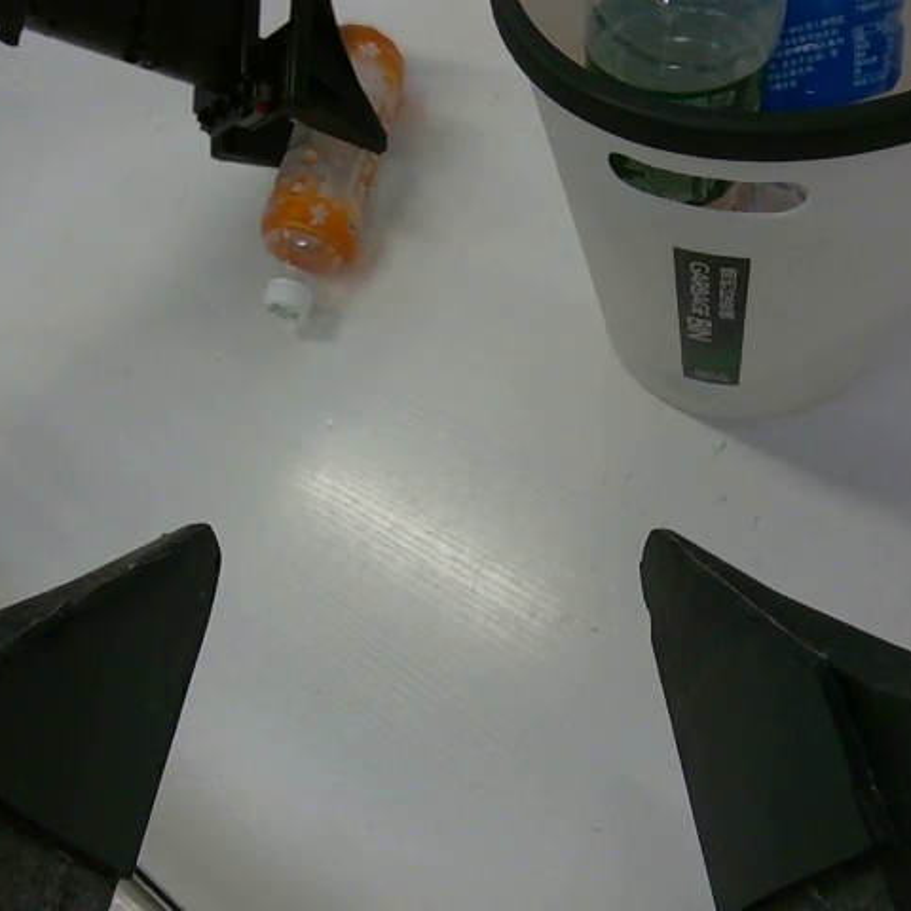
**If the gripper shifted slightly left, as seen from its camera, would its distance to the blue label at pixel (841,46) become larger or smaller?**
larger

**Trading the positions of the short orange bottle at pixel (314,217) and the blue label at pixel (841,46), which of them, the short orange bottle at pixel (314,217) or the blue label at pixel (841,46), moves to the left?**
the blue label

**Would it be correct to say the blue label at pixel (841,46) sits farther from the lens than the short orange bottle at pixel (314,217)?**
no

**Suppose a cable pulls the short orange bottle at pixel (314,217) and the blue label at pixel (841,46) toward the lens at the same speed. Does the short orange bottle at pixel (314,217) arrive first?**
no

